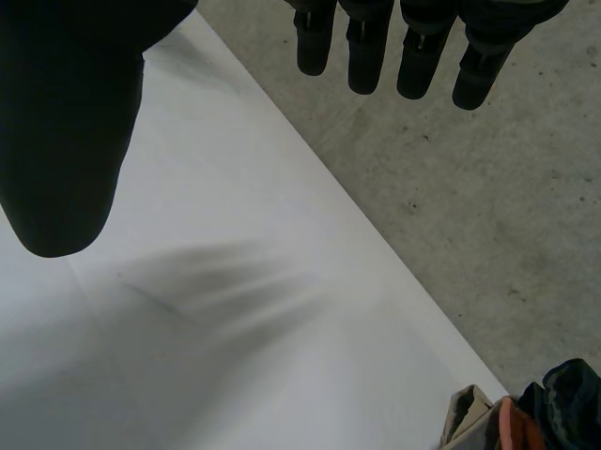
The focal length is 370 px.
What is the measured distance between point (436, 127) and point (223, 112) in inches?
13.88

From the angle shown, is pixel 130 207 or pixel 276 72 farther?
pixel 276 72

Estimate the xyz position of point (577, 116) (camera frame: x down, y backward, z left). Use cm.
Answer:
(-15.1, -52.4, -40.1)

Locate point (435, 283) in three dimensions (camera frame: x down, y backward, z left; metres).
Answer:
(0.104, -0.624, -0.233)

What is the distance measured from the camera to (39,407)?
0.450 feet

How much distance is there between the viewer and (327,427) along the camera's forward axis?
0.235m

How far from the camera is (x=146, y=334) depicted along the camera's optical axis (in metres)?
0.190

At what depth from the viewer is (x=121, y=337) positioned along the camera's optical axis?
179 mm

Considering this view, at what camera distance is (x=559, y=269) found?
54.0 centimetres

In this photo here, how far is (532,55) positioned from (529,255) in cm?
30.0

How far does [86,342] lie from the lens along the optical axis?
0.165 m

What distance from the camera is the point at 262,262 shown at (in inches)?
12.25

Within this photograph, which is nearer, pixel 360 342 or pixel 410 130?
pixel 360 342

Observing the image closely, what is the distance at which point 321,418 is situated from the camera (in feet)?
0.778

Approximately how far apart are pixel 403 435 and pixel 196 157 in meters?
0.300

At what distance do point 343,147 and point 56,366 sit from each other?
24.04 inches

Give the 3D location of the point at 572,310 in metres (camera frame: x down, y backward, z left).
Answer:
(0.130, -0.533, -0.401)

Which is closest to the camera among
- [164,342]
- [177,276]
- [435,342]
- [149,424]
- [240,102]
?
[149,424]

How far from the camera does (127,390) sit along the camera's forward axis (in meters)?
0.164

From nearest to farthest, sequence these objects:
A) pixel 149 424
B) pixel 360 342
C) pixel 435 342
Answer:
pixel 149 424 < pixel 360 342 < pixel 435 342

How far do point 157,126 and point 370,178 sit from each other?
42.3 cm

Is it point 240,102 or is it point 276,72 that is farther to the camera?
point 276,72

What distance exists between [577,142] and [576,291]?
214 mm
